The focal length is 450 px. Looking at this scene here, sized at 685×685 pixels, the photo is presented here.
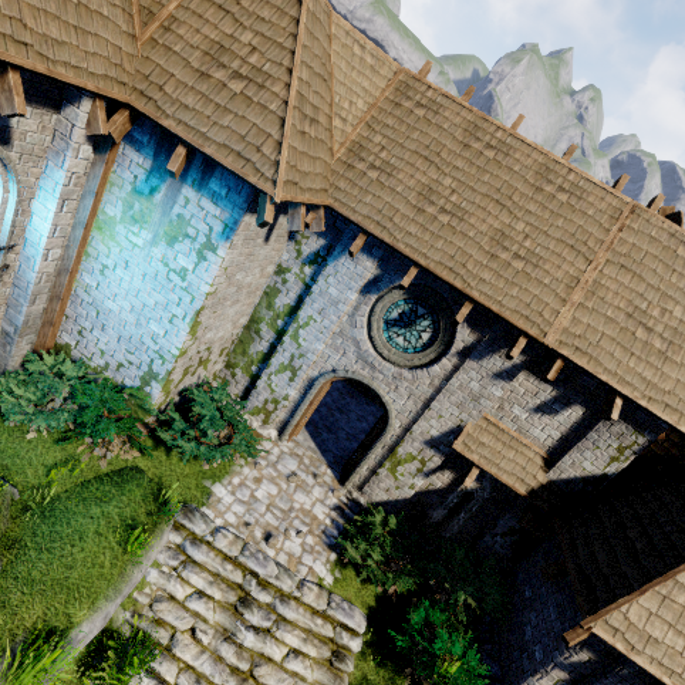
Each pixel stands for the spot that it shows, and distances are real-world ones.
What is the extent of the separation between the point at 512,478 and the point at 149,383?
325 inches

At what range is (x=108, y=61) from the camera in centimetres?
690

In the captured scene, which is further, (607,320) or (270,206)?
(607,320)

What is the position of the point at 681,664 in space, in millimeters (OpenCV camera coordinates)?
(5361, 5139, 7582)

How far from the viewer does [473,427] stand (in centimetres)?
1069

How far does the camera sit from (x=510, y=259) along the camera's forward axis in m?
9.92

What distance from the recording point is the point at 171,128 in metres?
7.20

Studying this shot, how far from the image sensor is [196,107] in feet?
24.1

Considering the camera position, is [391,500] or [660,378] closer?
[660,378]

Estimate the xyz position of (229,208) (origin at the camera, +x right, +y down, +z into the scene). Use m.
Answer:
(-1.99, -2.34, 7.86)

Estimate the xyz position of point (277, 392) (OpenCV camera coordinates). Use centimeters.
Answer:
(-172, 132, 1171)

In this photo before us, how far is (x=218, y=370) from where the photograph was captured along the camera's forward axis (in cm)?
1204

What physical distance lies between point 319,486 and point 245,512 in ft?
7.59

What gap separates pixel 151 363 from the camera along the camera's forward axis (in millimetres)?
9071

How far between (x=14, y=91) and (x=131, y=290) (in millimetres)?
3906

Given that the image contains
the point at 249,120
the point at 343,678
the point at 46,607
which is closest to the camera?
the point at 46,607

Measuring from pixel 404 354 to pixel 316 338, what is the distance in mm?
2136

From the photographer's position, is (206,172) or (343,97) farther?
(343,97)

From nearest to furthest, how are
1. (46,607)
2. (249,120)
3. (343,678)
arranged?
1. (46,607)
2. (249,120)
3. (343,678)

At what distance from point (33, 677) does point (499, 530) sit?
959 centimetres

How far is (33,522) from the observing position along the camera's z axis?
6.92m

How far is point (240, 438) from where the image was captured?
33.6 ft

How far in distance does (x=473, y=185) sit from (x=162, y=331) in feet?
24.0
